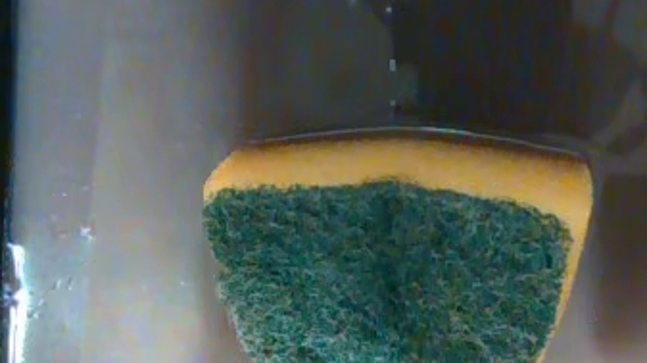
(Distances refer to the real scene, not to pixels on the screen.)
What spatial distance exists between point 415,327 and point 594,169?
0.042m

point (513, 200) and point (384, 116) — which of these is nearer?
point (513, 200)

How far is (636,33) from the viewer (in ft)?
0.304

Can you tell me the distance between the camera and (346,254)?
81 mm

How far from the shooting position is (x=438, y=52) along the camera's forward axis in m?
0.100

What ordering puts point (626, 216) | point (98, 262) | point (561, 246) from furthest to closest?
point (98, 262)
point (626, 216)
point (561, 246)

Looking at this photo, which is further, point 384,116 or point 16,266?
point 16,266

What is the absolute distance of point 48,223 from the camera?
0.121 metres

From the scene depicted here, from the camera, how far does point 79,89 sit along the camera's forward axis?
0.373 ft

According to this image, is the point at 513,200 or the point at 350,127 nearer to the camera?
the point at 513,200

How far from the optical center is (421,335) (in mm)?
80

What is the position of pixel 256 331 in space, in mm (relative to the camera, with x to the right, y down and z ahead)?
(-9, 21, 86)

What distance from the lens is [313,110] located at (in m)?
0.106

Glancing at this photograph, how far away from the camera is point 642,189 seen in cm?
9.7

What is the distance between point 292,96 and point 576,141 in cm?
4.7

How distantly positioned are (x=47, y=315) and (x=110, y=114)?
4.4 cm

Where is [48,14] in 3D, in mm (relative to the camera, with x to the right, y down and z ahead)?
(-47, -29, 112)

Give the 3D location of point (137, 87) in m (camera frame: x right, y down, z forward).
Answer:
(-0.032, -0.016, 0.112)

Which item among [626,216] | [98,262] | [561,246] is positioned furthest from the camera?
[98,262]

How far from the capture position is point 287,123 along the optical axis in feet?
0.352

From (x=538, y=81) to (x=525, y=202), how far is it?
0.029 m

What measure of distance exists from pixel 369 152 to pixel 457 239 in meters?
0.017

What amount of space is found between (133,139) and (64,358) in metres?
0.049
